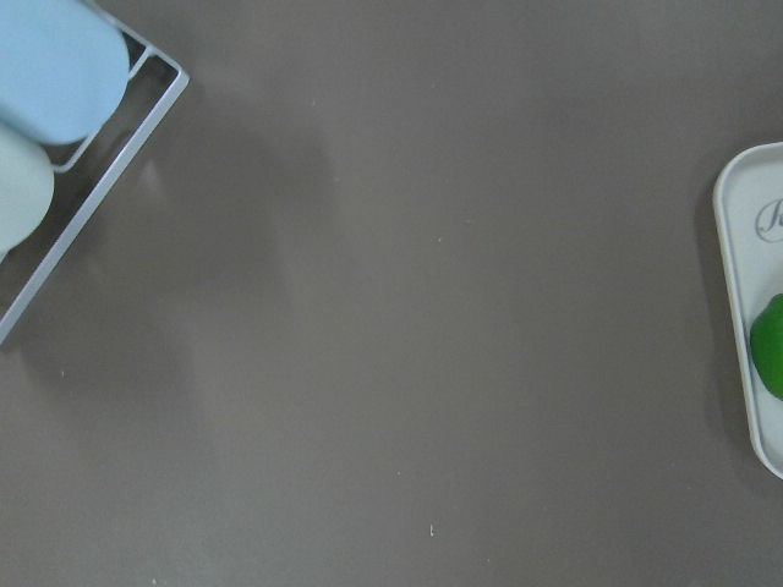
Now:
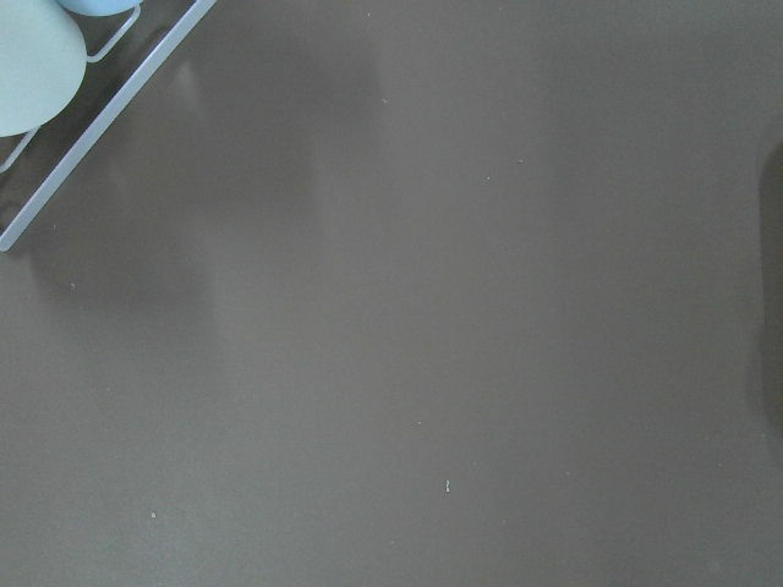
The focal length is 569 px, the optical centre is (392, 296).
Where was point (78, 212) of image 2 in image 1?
[62, 305]
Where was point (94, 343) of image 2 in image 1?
[86, 425]
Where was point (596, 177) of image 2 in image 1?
[539, 230]
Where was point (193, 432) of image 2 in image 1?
[185, 501]
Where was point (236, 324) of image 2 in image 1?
[217, 397]
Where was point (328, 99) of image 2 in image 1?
[284, 181]
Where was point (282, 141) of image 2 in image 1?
[244, 223]
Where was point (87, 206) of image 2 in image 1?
[70, 299]
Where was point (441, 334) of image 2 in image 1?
[409, 389]
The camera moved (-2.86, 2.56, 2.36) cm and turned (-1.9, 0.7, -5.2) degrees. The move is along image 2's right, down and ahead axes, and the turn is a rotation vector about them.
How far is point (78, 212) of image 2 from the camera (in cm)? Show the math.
In image 1: (62, 305)
Lens distortion: small
Without the rotation = (62, 305) rotated by (1.9, -0.7, 5.2) degrees = (54, 256)
Parallax in y = 256 - 212 = 44 px
Pixels from centre = 256 - 296 = -40 px
Depth = (focal length * move down - pixels from centre * move ahead) / parallax = (569 * 2.56 - (-40) * 2.36) / 44 = (1456.64 - (-94.4)) / 44 = 1551.04 / 44 = 35.3 cm
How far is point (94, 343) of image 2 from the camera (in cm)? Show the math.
In image 1: (86, 425)
Lens distortion: small
Without the rotation = (86, 425) rotated by (1.9, -0.7, 5.2) degrees = (69, 378)
Parallax in y = 378 - 343 = 35 px
Pixels from centre = 378 - 296 = 82 px
Depth = (focal length * move down - pixels from centre * move ahead) / parallax = (569 * 2.56 - 82 * 2.36) / 35 = (1456.64 - 193.52) / 35 = 1263.12 / 35 = 36.1 cm
